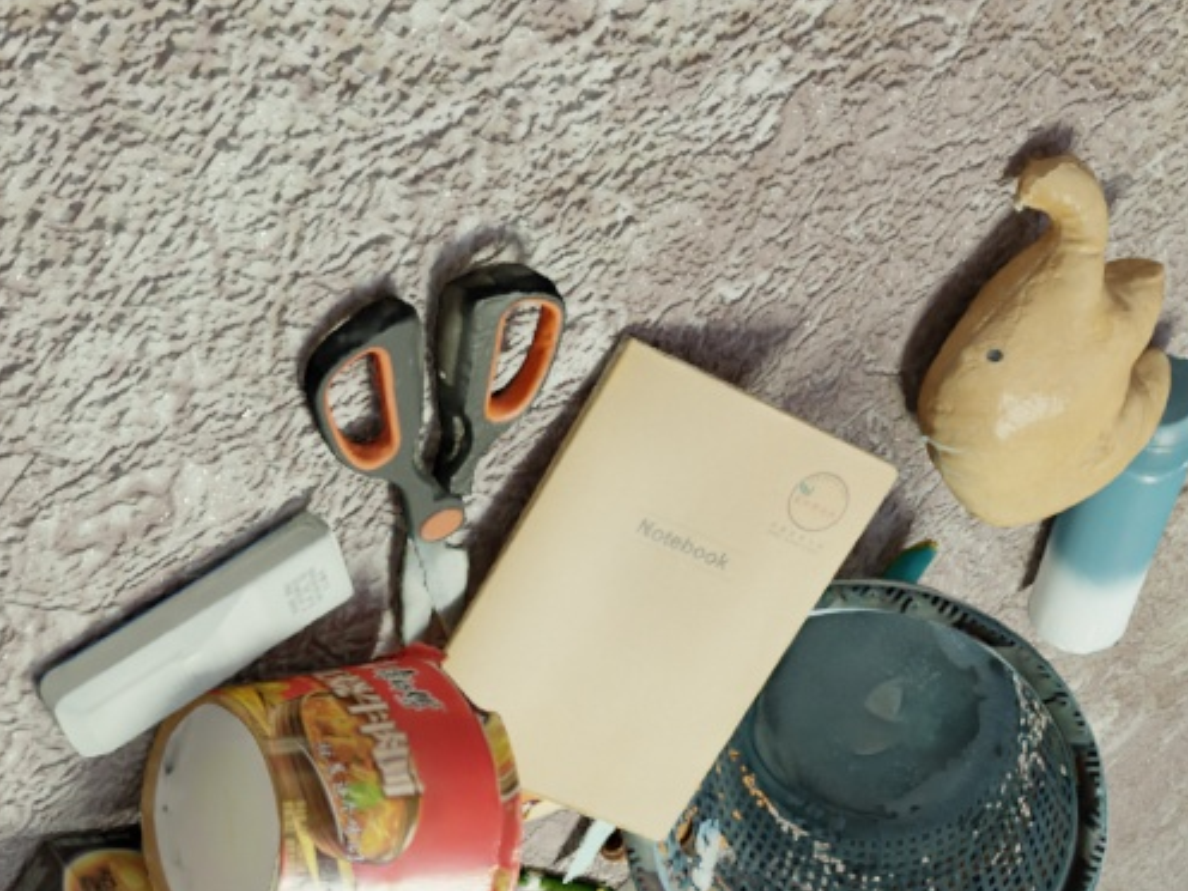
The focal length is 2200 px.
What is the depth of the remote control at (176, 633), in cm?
84.0
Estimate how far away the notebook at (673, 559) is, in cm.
95.6
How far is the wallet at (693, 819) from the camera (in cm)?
126.9
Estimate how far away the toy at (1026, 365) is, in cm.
106.5
